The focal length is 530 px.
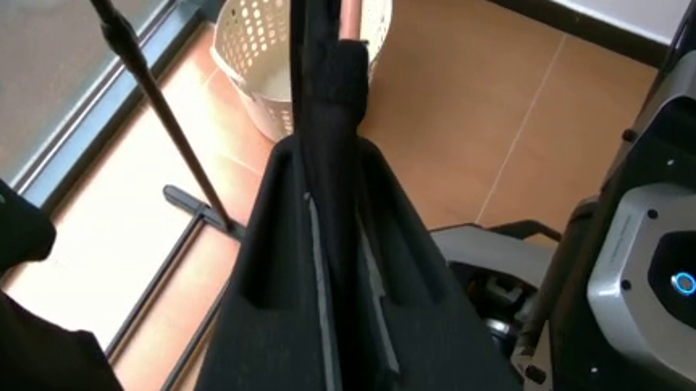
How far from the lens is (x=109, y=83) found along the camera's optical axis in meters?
1.402

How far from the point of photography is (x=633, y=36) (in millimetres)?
1454

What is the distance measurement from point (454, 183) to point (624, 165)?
3.012 feet

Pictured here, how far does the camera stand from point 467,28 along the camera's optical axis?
1561 millimetres

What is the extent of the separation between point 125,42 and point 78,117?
934 millimetres

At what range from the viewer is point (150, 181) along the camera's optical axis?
1369 mm

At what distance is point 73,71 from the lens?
1.313 meters

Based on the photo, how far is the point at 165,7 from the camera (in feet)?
4.957

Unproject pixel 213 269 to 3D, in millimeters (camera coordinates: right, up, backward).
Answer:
(-337, -183, -1287)

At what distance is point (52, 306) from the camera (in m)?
1.235

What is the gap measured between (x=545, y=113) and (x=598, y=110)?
0.139m

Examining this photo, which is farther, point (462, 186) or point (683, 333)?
point (462, 186)

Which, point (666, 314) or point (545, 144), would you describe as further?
point (545, 144)

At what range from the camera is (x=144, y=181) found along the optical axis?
1368 millimetres

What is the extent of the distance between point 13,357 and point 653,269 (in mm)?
483

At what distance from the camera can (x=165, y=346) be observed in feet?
3.985

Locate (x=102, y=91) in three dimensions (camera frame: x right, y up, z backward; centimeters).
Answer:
(-69.2, 29.4, -139.3)

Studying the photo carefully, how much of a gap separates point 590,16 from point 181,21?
1.148m

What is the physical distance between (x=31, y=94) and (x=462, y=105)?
113.6cm

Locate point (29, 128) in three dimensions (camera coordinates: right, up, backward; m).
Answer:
(-0.838, 0.176, -1.281)

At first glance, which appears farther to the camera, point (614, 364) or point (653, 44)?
point (653, 44)
